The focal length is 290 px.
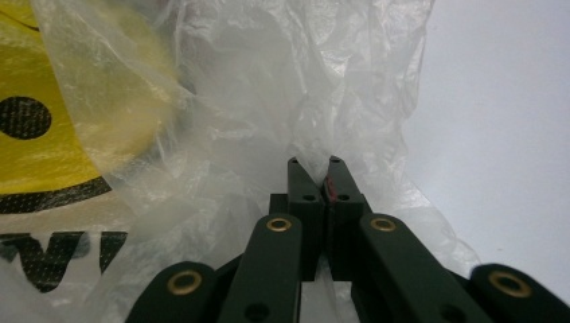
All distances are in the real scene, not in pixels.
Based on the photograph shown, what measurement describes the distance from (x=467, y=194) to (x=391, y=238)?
145 millimetres

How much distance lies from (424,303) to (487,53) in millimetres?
208

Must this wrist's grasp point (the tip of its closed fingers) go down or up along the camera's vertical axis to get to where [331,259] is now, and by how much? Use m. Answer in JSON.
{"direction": "down", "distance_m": 0.019}

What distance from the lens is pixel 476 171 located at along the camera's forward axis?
18.5cm

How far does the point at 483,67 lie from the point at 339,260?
187 millimetres

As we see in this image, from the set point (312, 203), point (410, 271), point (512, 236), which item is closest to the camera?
point (410, 271)

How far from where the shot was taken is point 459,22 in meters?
0.20

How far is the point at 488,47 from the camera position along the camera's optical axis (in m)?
0.20

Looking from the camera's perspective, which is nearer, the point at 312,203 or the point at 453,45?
the point at 312,203

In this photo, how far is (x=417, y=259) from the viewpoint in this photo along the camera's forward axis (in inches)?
2.36

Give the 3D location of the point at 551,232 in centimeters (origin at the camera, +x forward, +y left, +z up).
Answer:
(17.8, -16.4, -4.3)

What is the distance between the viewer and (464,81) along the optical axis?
0.19 metres

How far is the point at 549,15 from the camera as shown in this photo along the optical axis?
0.646 feet

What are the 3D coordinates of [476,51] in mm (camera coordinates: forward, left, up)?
(195, -129, 74)

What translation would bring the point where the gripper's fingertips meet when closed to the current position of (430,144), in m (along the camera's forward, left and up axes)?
(0.075, -0.085, 0.019)

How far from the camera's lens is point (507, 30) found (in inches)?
7.66

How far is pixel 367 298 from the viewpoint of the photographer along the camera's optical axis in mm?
71

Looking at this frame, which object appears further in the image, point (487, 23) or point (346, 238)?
point (487, 23)

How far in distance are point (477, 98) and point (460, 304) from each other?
7.33 inches

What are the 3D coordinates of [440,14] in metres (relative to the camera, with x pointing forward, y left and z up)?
(0.197, -0.105, 0.100)

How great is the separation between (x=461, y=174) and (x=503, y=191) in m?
0.03

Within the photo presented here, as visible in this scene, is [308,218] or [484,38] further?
[484,38]

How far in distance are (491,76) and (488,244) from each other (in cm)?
10.9

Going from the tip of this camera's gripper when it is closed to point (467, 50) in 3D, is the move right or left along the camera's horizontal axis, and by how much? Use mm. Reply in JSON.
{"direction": "right", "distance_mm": 113}

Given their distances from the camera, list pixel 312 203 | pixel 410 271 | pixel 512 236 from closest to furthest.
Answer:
pixel 410 271 → pixel 312 203 → pixel 512 236

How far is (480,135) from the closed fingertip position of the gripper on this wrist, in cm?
14.2

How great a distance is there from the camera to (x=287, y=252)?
6.3cm
